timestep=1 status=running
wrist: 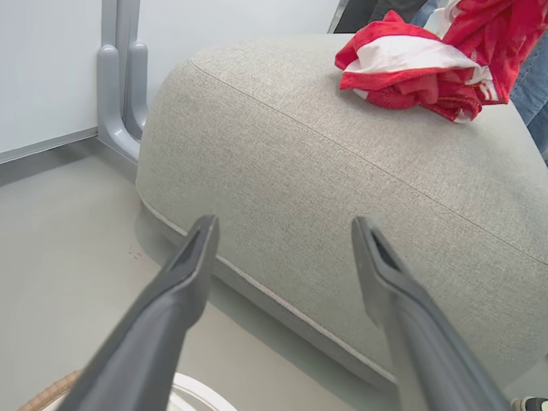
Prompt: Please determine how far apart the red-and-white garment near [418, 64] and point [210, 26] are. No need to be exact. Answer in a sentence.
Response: The distance is about 0.59 m.

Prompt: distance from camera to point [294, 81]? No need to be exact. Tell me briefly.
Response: 0.39 m or so.

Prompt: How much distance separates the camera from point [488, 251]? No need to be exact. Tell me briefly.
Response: Roughly 0.31 m.

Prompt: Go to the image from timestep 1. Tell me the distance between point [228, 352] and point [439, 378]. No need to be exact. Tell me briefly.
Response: About 0.46 m.

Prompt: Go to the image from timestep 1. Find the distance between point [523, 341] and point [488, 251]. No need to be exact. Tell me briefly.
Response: Close to 0.10 m.

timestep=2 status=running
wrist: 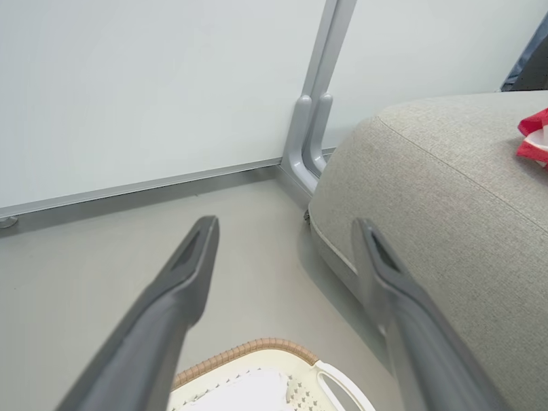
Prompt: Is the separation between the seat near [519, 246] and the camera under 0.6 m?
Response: Yes.

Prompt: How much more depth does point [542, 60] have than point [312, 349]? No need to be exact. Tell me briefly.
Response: Approximately 0.69 m.

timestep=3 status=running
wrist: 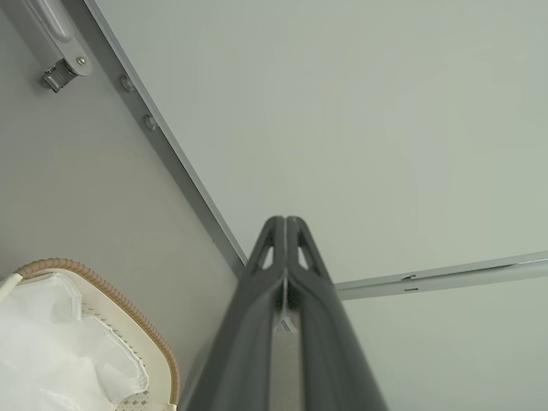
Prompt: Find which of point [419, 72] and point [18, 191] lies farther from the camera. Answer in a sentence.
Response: It's point [419, 72].

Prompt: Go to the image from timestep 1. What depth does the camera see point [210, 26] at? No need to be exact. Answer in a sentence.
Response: It's about 0.77 m away.

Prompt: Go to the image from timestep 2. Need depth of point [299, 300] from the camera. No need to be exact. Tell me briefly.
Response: About 0.59 m.

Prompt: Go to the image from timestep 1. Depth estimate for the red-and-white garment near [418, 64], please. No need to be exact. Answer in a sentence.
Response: That's 0.33 m.

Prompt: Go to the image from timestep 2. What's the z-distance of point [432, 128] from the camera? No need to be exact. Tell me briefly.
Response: Maybe 0.45 m.

